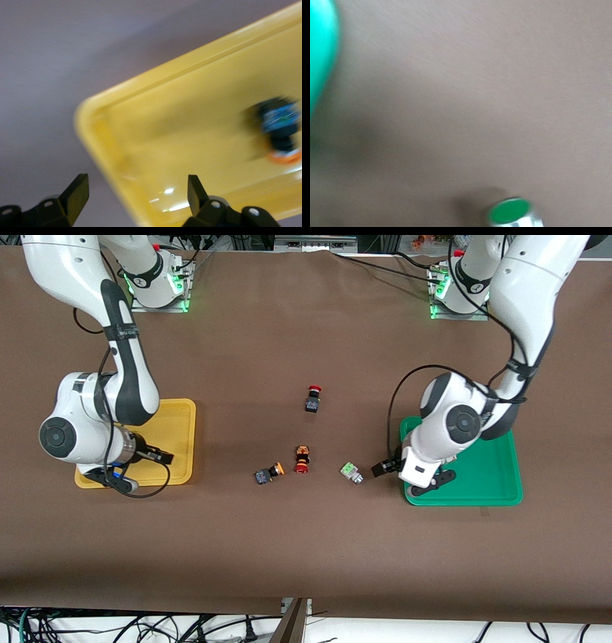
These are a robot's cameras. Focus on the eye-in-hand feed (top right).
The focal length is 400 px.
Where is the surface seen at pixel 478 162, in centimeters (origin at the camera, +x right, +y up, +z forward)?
(1.0, -2.8, 22.7)

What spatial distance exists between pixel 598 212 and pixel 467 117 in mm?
107

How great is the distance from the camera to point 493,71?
220mm

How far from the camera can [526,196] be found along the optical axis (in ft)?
0.78

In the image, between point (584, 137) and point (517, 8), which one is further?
point (584, 137)

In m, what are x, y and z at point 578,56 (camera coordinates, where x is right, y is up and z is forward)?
(0.066, 0.032, 0.230)

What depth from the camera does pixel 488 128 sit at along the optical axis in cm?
22.5

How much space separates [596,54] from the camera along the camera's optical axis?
0.761ft

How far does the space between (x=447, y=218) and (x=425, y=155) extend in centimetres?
4.1

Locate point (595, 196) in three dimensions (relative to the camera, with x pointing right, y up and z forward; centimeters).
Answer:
(8.3, -5.1, 25.0)

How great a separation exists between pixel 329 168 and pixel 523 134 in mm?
111

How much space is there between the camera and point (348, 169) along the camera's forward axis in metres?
0.21

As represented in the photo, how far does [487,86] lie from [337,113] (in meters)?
0.08

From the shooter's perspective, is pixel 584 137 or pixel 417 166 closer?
pixel 417 166

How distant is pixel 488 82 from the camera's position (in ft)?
0.72

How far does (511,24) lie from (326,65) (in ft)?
0.34

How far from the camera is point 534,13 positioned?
0.22 metres

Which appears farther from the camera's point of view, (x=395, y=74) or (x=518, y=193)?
(x=518, y=193)

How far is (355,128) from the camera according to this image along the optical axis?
0.21 metres

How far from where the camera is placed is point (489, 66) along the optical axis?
0.717 ft

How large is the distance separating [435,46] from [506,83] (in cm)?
4.5
